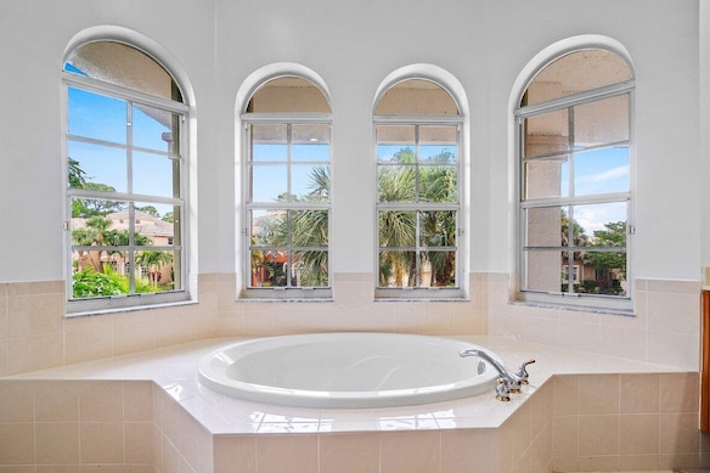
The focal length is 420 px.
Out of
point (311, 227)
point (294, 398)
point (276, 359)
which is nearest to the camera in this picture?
point (294, 398)

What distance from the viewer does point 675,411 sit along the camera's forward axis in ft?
6.34

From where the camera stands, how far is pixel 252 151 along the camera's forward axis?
2.88 metres

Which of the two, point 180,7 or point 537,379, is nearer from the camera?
point 537,379

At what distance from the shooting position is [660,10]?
2059mm

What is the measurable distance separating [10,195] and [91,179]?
39 cm

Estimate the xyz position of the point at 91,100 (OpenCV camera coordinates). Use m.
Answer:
(-1.43, -0.74, 2.33)

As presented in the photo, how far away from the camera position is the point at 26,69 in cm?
201

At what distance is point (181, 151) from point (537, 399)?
2.42 m

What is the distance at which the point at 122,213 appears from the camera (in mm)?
2439

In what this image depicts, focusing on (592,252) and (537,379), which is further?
(592,252)

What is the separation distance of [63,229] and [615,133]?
9.73ft

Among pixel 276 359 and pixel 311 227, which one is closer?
pixel 276 359

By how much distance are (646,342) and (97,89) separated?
124 inches

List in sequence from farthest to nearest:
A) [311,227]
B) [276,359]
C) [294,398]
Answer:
[311,227] > [276,359] > [294,398]

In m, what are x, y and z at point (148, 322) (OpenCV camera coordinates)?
(-1.16, 0.49, 2.42)

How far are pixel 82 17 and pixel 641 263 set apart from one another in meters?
3.13

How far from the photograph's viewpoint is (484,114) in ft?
8.78

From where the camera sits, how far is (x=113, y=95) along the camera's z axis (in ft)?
7.88

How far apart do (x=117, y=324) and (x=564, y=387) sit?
7.48 ft

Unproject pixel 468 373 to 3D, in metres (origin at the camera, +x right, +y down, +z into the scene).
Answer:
(0.57, 0.69, 2.10)

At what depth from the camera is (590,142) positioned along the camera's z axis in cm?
240

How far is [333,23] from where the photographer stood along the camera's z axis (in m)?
2.67
